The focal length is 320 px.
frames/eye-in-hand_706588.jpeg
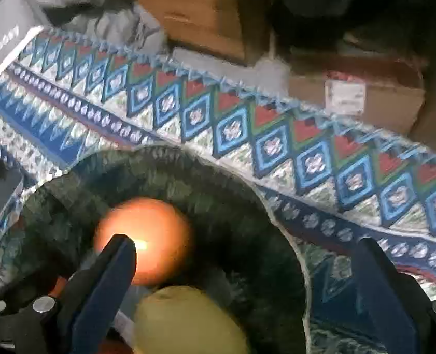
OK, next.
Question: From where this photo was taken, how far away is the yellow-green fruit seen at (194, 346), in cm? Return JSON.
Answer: {"estimate_cm": 14.8}

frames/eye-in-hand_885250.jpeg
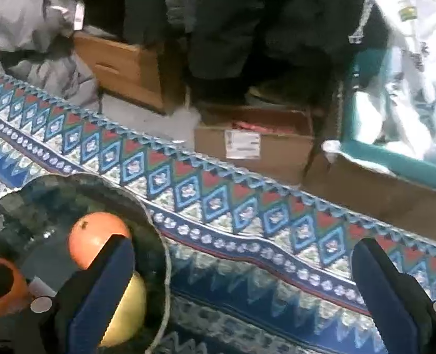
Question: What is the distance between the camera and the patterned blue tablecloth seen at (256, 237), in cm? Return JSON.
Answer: {"estimate_cm": 30.4}

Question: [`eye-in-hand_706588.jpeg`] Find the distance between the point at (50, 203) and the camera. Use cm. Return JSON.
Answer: {"estimate_cm": 25.0}

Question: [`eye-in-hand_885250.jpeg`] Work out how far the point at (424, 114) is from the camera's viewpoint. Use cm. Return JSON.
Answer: {"estimate_cm": 44.7}

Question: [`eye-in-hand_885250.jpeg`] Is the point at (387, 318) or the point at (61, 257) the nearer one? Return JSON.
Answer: {"estimate": "point at (387, 318)"}

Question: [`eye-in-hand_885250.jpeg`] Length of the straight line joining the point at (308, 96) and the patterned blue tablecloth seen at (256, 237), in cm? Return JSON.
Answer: {"estimate_cm": 59.4}

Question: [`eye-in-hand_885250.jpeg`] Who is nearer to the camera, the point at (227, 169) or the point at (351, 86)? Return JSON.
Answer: {"estimate": "point at (227, 169)"}

